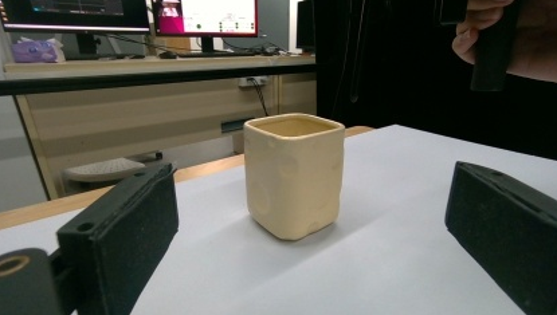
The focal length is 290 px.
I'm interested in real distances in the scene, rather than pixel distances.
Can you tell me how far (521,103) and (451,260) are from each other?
2.837 feet

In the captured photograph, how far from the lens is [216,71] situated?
1168 millimetres

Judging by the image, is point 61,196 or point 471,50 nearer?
point 471,50

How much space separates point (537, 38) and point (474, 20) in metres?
0.049

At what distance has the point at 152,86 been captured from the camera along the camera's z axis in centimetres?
130.5

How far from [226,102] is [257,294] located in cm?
138.9

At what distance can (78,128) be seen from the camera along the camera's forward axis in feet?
3.925

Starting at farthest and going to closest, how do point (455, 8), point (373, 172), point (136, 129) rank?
point (136, 129)
point (373, 172)
point (455, 8)

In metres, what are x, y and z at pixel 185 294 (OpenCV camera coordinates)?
(-0.073, 0.108, 0.228)

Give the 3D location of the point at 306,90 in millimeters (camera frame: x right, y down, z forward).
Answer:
(173, -411, 1785)

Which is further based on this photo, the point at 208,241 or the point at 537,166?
the point at 537,166

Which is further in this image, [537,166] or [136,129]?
[136,129]

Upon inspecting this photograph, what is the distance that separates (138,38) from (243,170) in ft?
5.394

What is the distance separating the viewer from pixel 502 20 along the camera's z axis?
0.713 ft

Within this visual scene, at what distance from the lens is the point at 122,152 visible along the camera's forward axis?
1329mm

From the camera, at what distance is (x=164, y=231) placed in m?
0.087

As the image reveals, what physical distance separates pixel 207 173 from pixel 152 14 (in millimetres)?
1451

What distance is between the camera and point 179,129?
1443 millimetres

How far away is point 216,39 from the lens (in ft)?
7.496

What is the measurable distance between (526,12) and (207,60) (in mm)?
1267

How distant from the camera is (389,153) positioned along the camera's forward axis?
1.719 ft

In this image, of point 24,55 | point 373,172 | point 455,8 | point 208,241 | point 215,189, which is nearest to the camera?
point 455,8

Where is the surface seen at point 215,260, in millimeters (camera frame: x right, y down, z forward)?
(-57, 94, 265)
